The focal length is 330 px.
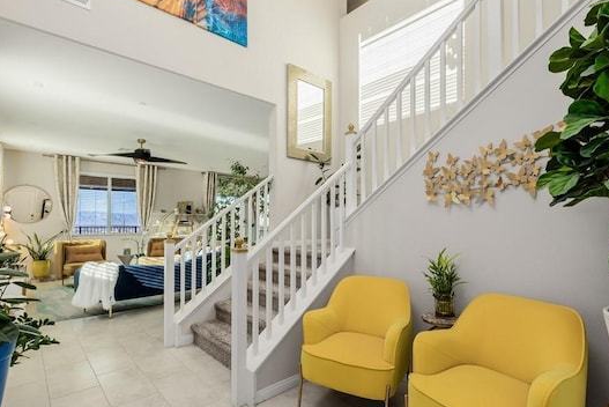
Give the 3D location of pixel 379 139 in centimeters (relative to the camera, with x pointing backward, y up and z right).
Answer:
(-447, 86, 103)

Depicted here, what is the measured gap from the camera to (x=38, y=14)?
268 cm

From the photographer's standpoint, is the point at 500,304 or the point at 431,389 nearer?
the point at 431,389

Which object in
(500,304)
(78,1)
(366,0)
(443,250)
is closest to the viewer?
(500,304)

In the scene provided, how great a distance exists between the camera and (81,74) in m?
3.48

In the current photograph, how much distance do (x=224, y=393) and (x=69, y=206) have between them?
7211 mm

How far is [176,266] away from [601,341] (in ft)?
13.3

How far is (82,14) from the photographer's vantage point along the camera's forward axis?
287cm

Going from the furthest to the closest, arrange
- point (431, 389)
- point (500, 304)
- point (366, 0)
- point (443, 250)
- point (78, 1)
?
point (366, 0) → point (78, 1) → point (443, 250) → point (500, 304) → point (431, 389)

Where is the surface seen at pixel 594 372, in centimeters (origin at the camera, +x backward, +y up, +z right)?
(-175, -95, 163)

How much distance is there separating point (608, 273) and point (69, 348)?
14.3 feet

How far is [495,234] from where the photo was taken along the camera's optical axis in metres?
2.14

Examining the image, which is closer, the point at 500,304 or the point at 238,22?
the point at 500,304

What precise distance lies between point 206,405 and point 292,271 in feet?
3.61

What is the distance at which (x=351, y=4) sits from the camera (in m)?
5.51

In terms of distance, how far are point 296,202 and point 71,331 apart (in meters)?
2.99

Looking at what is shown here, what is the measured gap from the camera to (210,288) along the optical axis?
353cm

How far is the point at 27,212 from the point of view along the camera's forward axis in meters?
7.19

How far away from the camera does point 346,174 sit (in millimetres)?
3147

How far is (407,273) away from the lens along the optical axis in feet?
8.47

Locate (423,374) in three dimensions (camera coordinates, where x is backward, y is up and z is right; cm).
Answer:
(-174, -94, 66)

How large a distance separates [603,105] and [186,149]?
6.79 m

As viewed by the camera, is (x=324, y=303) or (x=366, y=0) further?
(x=366, y=0)
